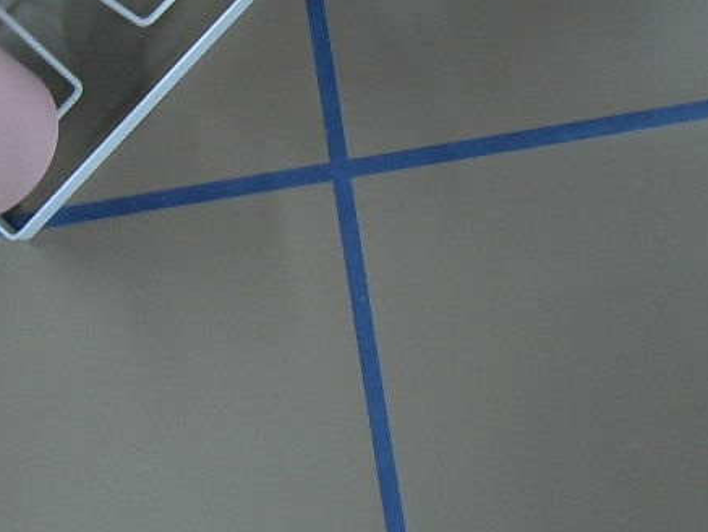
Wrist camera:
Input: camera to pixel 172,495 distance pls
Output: Around 407 mm.
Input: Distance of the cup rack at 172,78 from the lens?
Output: 401 mm, roughly.
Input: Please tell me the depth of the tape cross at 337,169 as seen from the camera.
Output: Somewhere near 402 mm.
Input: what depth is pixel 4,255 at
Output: Approximately 411 mm.
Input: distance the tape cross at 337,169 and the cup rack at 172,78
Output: It's about 100 mm.
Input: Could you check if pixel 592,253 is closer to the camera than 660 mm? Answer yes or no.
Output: Yes
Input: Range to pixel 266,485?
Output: It's roughly 404 mm from the lens.
